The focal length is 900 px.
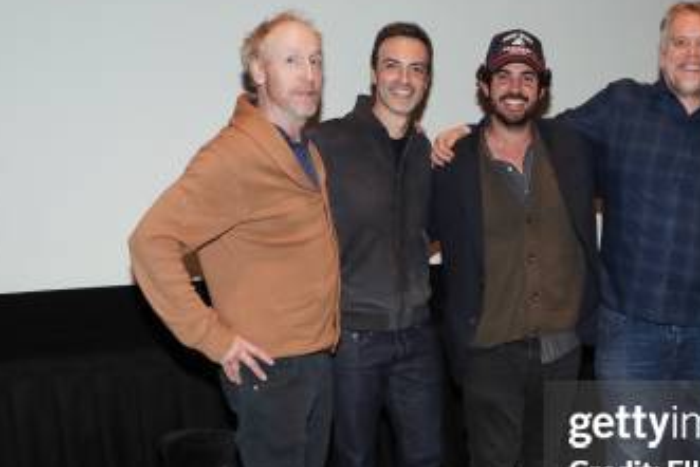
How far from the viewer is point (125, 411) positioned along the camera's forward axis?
3313 mm

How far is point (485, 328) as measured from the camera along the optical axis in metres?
2.49

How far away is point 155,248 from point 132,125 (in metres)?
1.35

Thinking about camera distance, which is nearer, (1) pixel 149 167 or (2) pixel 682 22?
(2) pixel 682 22

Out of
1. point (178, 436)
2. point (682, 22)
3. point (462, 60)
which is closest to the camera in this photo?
point (682, 22)

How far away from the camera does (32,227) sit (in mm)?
3309

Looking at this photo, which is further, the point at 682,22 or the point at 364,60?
the point at 364,60

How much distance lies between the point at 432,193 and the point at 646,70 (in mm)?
1637

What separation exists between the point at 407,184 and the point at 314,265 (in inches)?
19.0

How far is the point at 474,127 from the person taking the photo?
262 centimetres

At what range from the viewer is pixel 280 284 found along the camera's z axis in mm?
2164

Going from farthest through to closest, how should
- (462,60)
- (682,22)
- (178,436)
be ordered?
(462,60) > (178,436) > (682,22)

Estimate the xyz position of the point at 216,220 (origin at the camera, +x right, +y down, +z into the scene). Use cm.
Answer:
(-30, -3, 212)

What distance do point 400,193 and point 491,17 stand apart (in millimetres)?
1362

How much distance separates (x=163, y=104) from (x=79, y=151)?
0.34 meters

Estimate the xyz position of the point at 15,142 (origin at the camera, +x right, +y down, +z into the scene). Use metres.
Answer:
(-1.16, -0.31, 3.27)

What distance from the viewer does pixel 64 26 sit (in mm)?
3270

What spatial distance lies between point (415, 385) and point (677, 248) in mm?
849

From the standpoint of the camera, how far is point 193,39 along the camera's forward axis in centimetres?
337

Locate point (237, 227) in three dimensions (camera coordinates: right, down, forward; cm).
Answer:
(-26, -1, 216)

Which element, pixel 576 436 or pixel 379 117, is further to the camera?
pixel 576 436

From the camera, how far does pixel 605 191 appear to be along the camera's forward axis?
8.76ft

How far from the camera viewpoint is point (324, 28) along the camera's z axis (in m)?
3.45
